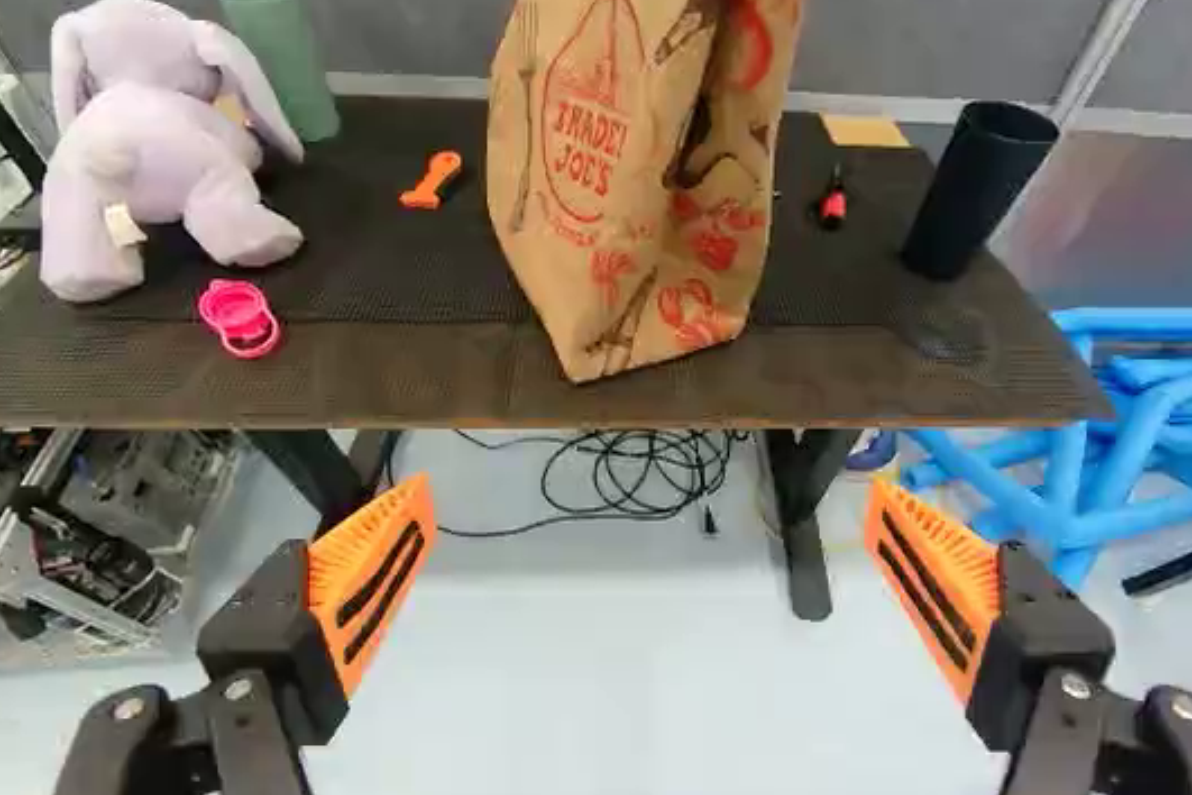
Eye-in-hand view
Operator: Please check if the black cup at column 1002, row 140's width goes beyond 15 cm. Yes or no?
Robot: No
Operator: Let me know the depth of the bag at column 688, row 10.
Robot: It's about 0.287 m away.
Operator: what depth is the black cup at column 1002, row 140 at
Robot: I'd say 0.479 m.
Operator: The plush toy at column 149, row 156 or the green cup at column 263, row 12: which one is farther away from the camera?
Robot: The green cup is more distant.
